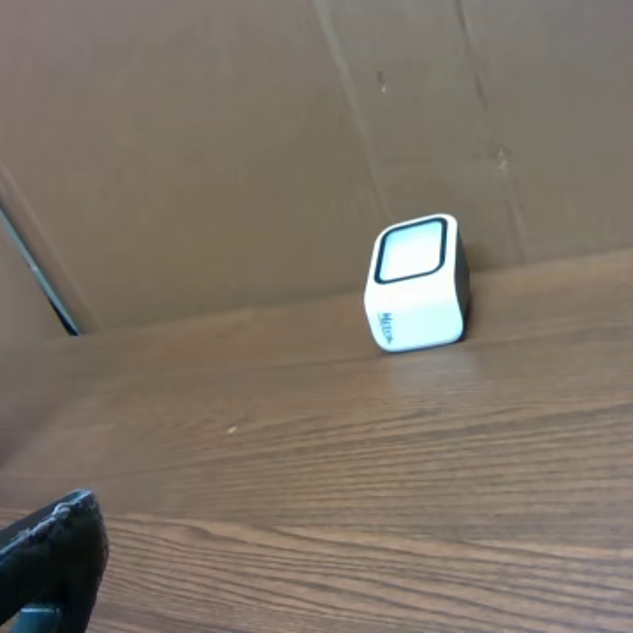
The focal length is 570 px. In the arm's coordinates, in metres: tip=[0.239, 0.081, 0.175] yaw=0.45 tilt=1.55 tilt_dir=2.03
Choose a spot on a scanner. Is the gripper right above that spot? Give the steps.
Scanner: at (415, 283)
Where the gripper would land: below the picture
Gap right in the picture ≈ -0.014 m
Gap up in the picture ≈ 0.415 m
Picture right, in the arm's axes = (cos(yaw), sin(yaw)) = (cos(0.45), sin(0.45)) = (0.900, 0.435)
Picture up, in the arm's axes = (-sin(yaw), cos(yaw)) = (-0.435, 0.900)
Move = gap right × picture right + gap up × picture up = -0.014 × (0.900, 0.435) + 0.415 × (-0.435, 0.900) = (-0.193, 0.367) m
New position = tip + move = (0.239, 0.081) + (-0.193, 0.367) = (0.046, 0.448) m
Length of the move = √((-0.193)² + 0.367²) = 0.415 m
Lined up (within 0.02 m)? 0.415 ≥ 0.02, so no
